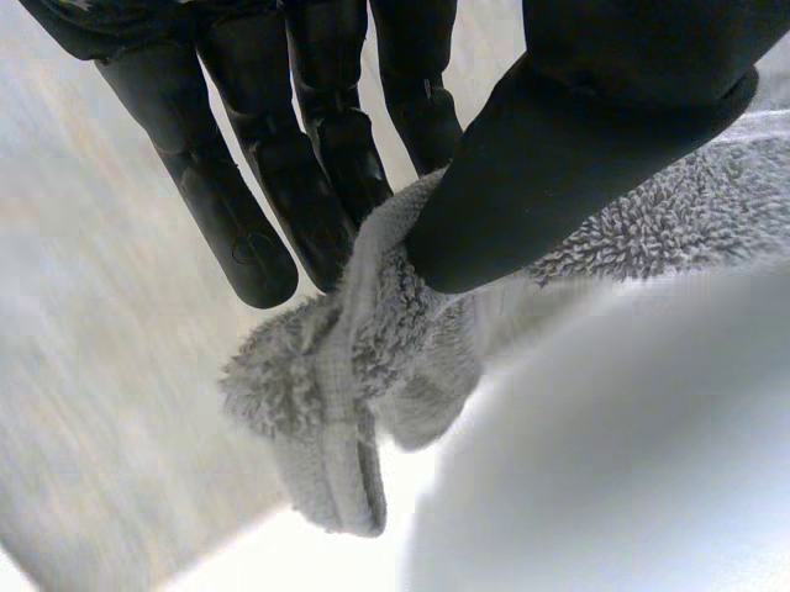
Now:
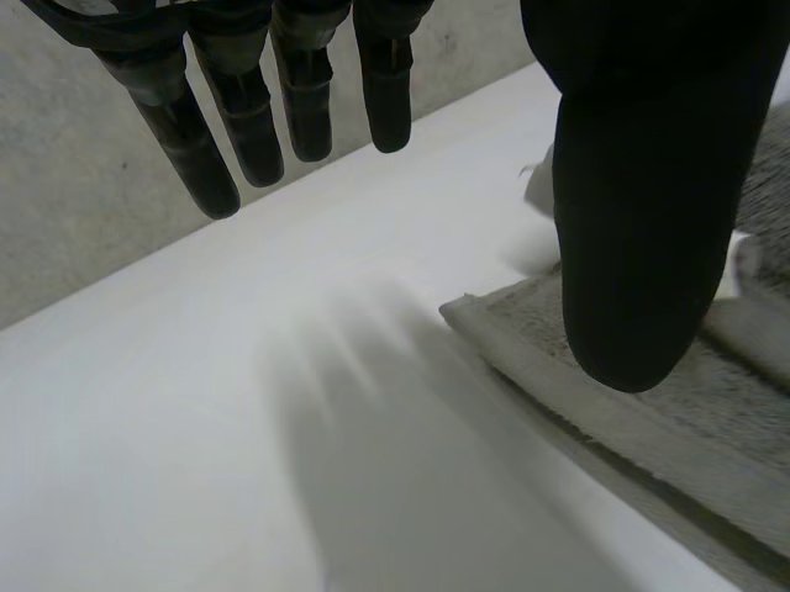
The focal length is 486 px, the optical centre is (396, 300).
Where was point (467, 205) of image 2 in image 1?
[742, 388]
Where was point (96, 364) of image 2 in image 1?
out of view
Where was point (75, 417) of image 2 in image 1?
out of view
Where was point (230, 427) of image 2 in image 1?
out of view
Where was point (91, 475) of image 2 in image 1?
out of view
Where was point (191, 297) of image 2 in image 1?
[452, 511]
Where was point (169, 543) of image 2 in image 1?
out of view
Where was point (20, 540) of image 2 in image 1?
out of view
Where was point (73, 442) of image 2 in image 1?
out of view
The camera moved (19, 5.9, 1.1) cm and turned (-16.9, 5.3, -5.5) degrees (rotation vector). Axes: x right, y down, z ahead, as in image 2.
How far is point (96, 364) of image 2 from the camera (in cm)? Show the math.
Match in image 1: out of view, so can't triangulate
Estimated depth ≈ 41.2 cm
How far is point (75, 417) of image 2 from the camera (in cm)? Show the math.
Match in image 1: out of view, so can't triangulate
Estimated depth ≈ 35.5 cm
